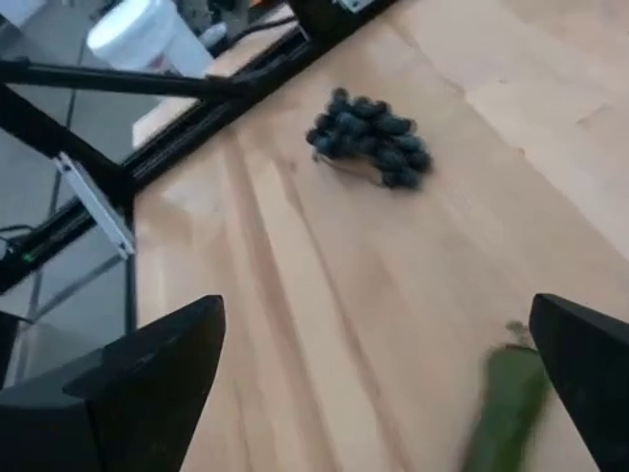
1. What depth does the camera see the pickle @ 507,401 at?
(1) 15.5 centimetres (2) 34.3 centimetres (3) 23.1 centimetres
3
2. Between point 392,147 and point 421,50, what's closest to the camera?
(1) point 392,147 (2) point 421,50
1
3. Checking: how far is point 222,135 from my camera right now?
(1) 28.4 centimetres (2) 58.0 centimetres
2
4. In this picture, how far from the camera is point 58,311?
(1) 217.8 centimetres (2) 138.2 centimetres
1
